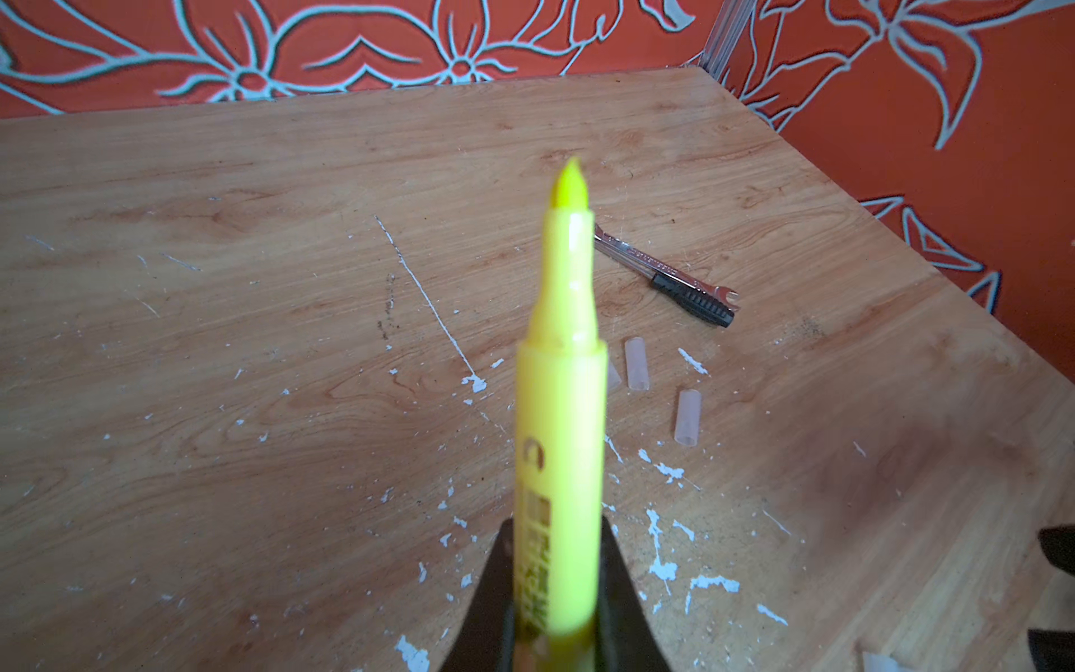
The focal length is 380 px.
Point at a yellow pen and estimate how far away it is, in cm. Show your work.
Pixel: (561, 365)
Opposite edges: (516, 414), (604, 416)
Size in the image = √((604 - 516)² + (416 - 414)²) = 88 px
Real size ≈ 1.4 cm
Depth = focal length × real size / size in the image = 380 × 1.4 / 88 = 6.0 cm
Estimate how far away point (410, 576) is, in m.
0.202
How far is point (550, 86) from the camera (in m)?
0.508
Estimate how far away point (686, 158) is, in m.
0.472
